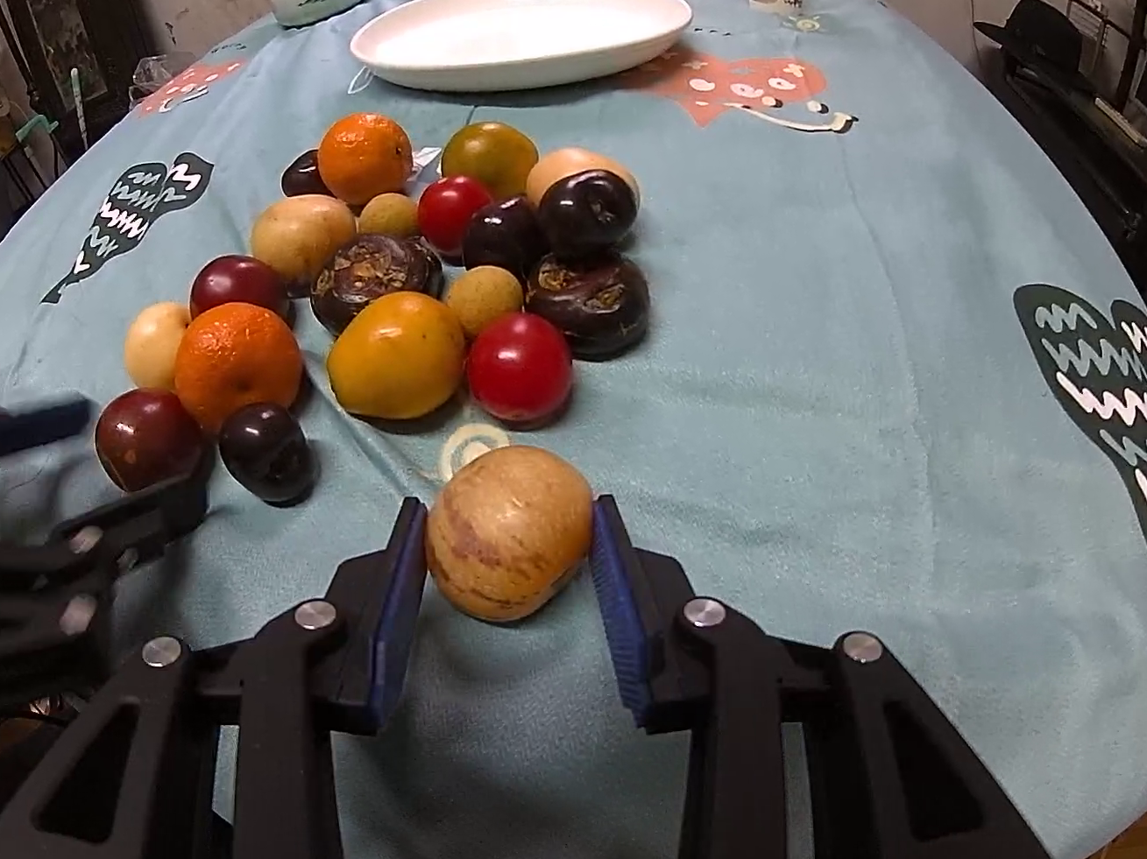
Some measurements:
<question>Against the white oval plate near (520, 32) as a reference, what is the depth of the tan striped fruit near (509, 542) relative to the camera? Answer farther or closer.</question>
<answer>closer</answer>
<question>Up or down in the image: which way must the tan striped fruit near (509, 542) move to reach the white oval plate near (520, 32)?</question>
<answer>up</answer>
<question>Is the tan striped fruit near (509, 542) slimmer than 7.1 cm? Answer yes or no.</question>
<answer>Yes</answer>
